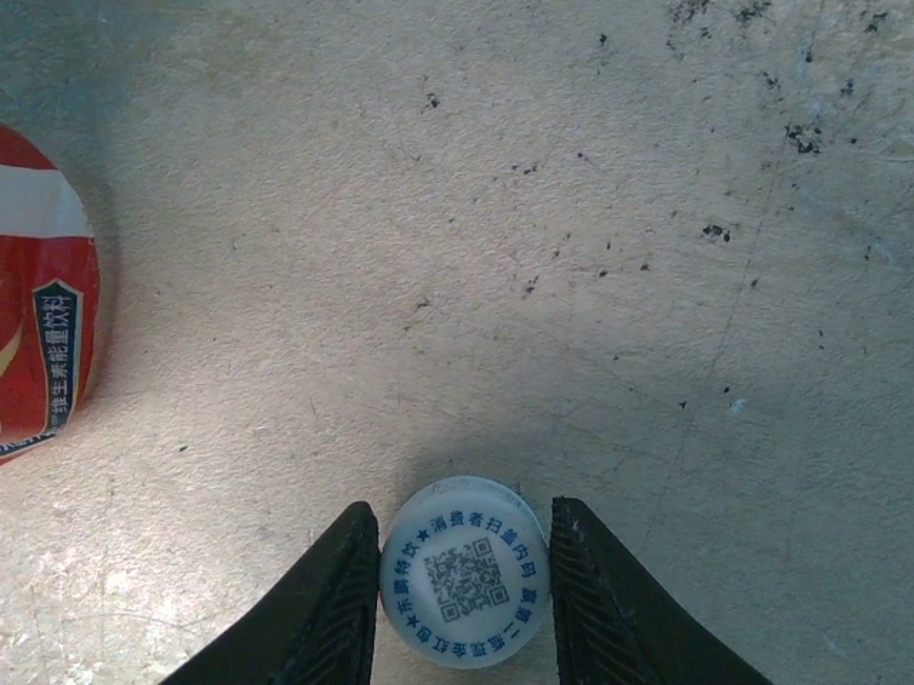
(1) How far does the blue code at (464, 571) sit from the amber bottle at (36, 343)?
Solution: 79 mm
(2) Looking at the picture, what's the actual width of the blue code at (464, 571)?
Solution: 11 mm
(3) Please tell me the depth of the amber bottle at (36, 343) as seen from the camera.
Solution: 90 mm
